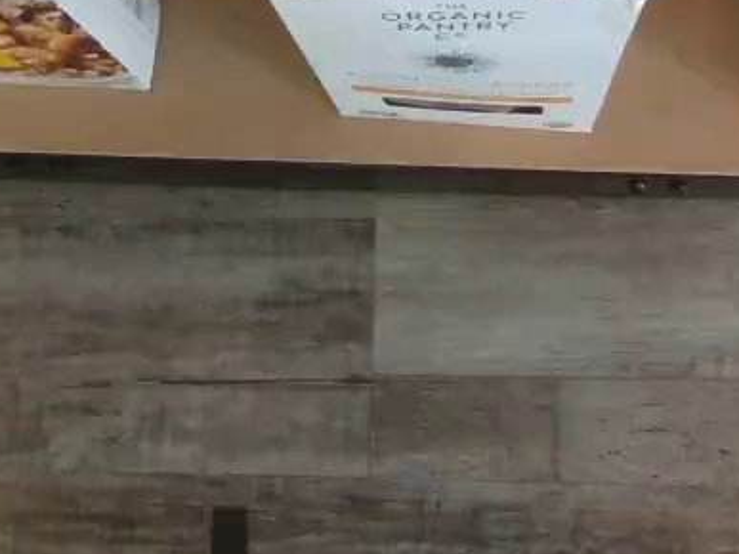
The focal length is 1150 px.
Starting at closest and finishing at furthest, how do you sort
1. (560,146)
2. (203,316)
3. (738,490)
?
(560,146), (738,490), (203,316)

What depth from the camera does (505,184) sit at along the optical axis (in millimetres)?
599

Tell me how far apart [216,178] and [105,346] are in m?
0.11

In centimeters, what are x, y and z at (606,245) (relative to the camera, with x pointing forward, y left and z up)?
(59.7, -12.4, 1.6)

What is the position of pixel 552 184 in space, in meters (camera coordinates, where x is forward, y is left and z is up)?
(0.582, -0.094, 0.047)

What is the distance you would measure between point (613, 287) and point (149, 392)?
0.25 meters

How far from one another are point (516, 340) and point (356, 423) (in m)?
0.09

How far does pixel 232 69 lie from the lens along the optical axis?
552mm

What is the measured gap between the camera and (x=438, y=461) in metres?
0.59

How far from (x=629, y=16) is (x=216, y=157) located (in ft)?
0.79

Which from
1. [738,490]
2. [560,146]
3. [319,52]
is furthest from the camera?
[738,490]

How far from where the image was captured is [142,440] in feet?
2.01

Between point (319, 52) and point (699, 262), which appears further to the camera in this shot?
point (699, 262)

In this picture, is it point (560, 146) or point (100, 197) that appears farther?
point (100, 197)

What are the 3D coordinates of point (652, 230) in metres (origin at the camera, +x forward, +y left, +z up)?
(0.595, -0.148, 0.024)

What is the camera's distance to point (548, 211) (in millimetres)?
602

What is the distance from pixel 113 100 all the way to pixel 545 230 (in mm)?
227

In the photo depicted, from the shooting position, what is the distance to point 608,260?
59.6 cm

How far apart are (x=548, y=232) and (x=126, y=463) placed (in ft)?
0.82

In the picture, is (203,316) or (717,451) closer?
(717,451)

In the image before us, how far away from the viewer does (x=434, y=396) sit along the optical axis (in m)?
0.60

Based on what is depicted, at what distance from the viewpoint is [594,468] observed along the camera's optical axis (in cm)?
58.6

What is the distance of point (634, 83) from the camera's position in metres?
0.53
